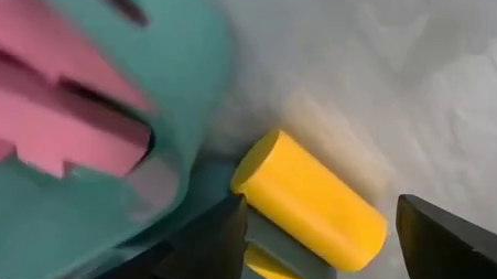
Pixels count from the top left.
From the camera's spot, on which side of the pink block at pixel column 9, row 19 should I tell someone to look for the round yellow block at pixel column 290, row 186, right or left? Right.
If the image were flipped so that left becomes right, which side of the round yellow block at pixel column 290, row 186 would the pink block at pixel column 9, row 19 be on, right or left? Right.
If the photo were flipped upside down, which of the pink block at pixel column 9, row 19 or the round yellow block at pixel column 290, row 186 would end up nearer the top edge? The round yellow block.
